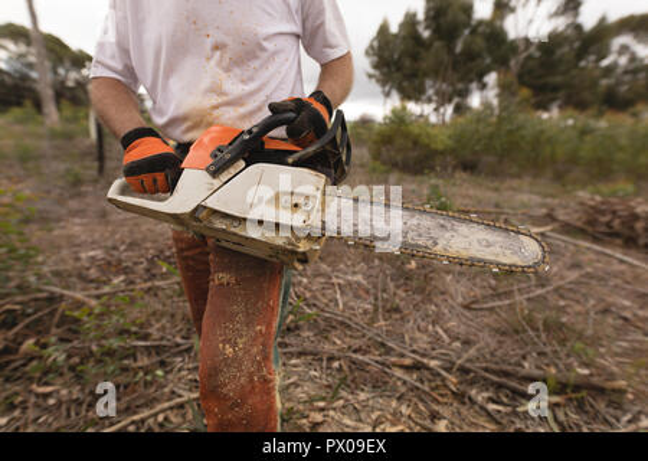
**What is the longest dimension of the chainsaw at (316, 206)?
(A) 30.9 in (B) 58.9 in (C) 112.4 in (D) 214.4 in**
A

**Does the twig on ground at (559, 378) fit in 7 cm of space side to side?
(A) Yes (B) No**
A

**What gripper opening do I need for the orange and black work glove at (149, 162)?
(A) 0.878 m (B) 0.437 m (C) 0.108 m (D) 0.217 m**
C

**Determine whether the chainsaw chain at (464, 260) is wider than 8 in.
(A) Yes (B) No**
B

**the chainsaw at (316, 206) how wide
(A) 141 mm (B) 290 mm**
B

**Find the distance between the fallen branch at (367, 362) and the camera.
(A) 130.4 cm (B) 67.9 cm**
A

